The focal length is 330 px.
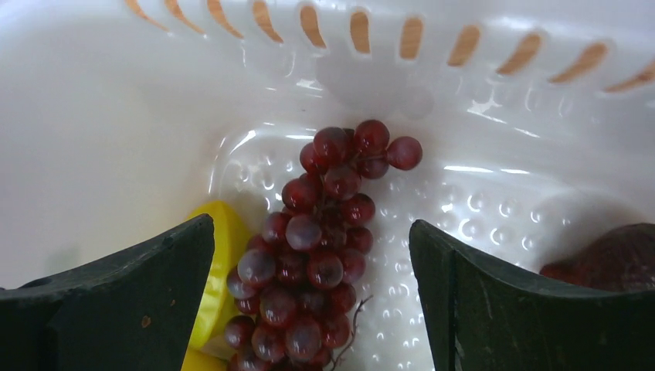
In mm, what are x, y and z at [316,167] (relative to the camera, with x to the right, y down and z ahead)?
(-5, -9, 192)

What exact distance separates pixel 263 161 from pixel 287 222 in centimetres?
6.1

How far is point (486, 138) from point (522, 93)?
0.090 m

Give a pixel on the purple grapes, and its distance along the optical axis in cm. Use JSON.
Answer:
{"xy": [317, 247], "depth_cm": 18.2}

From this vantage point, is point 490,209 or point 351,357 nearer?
point 490,209

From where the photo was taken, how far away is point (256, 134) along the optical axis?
227mm

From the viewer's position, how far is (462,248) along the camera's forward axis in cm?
10.3

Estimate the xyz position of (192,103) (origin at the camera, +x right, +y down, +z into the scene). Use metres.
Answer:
(-0.064, -0.039, 0.161)

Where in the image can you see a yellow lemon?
[220,263]

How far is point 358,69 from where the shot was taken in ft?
0.338

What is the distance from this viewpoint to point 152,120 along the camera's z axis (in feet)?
0.514

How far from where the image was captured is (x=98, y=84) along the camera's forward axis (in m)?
0.119

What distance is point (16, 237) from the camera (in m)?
0.135

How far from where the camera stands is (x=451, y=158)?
8.03 inches

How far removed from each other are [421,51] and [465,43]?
0.011 metres

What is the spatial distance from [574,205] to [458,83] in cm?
15.5

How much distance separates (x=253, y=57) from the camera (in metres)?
0.109

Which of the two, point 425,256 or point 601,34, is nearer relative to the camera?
point 601,34

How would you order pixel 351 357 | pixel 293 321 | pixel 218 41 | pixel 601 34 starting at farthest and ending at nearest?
pixel 351 357
pixel 293 321
pixel 218 41
pixel 601 34
